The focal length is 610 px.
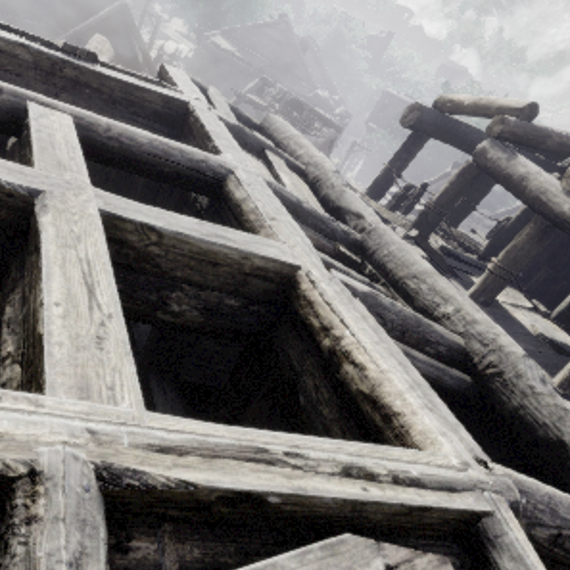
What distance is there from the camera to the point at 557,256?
12.7 metres

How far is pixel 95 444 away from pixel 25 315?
1369 mm

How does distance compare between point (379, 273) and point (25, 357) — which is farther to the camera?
point (379, 273)

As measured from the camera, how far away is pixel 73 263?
332 cm

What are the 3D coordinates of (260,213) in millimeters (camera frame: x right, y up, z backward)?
(-273, 660, -5867)

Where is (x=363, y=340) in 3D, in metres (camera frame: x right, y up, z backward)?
(0.51, -0.39, -4.29)

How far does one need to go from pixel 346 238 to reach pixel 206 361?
2.90 m

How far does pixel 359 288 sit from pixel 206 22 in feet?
188

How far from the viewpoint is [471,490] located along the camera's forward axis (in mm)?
3207

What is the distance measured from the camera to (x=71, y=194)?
4.14 m

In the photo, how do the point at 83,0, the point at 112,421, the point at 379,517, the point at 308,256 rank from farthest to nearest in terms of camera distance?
the point at 83,0 → the point at 308,256 → the point at 379,517 → the point at 112,421

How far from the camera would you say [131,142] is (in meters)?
6.02

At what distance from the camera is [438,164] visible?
47.9 m

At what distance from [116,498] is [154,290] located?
8.45 ft

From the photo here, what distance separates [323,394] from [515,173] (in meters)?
7.97

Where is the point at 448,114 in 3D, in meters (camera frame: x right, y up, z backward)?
(3.41, 3.67, -14.12)

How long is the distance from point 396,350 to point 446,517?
5.14 ft

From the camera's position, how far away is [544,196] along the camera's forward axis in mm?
10380

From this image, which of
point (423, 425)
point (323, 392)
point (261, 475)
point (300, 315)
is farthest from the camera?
point (300, 315)

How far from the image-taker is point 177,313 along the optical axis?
15.5 ft

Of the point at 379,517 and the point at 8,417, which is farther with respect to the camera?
the point at 379,517

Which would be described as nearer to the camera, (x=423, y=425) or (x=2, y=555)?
(x=2, y=555)

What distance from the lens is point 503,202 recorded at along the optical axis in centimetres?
4662
